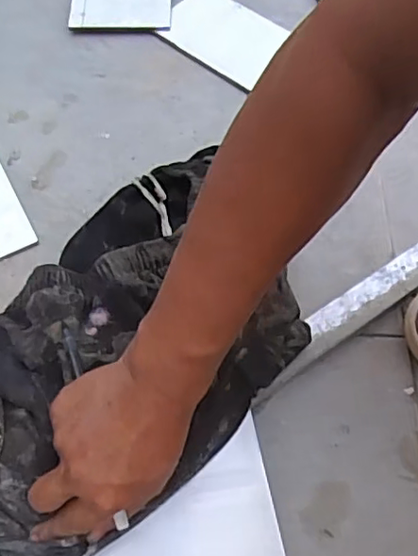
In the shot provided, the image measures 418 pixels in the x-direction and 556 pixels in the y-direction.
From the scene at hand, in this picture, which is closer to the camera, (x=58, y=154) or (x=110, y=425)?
(x=110, y=425)

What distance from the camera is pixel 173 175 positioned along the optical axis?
1.847 feet

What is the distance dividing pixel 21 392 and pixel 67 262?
142 mm

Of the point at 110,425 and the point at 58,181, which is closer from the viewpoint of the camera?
the point at 110,425

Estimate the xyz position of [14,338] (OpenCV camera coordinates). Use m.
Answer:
(-0.155, 0.048, 0.454)

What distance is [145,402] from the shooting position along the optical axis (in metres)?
0.368

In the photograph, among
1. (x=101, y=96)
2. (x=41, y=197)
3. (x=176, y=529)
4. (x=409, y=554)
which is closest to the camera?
(x=176, y=529)

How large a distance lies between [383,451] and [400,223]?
0.792 feet

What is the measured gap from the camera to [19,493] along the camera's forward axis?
394mm

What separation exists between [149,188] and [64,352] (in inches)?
7.65

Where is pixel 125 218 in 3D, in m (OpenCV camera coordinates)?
(-0.079, -0.055, 0.536)

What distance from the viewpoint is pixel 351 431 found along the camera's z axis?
51.8cm

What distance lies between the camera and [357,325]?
1.811 ft

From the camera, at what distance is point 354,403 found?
52.9 cm

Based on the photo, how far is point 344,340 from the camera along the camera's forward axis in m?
0.557

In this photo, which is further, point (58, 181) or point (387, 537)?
point (58, 181)

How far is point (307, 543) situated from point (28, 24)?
2.135 ft

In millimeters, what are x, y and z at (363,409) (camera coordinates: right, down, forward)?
(131, 113, 528)

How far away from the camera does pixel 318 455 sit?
1.664ft

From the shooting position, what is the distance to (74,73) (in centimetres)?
69.0

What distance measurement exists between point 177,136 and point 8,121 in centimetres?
19.9

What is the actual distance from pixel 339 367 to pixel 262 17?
0.460 meters

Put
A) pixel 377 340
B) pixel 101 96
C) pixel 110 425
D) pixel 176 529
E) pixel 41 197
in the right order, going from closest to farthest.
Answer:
pixel 110 425
pixel 176 529
pixel 377 340
pixel 41 197
pixel 101 96
